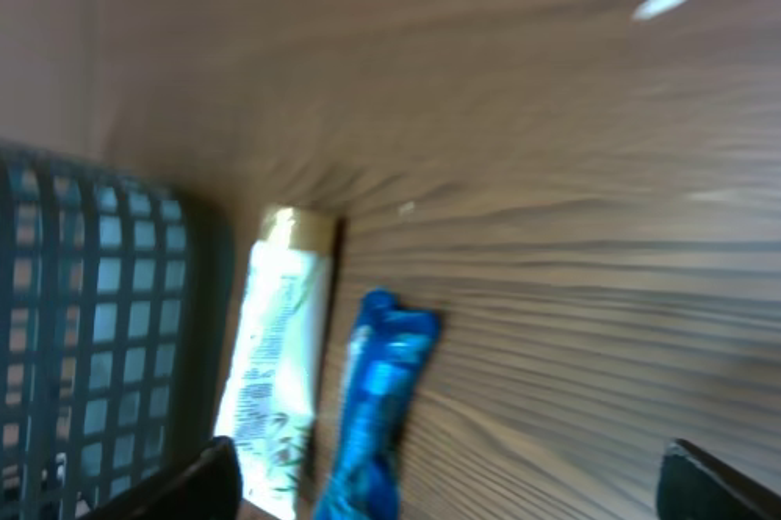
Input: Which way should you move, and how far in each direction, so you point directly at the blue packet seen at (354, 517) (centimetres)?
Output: Left: 5.3 cm / down: 17.1 cm.
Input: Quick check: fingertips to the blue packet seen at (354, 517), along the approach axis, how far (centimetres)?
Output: 13.3 cm.
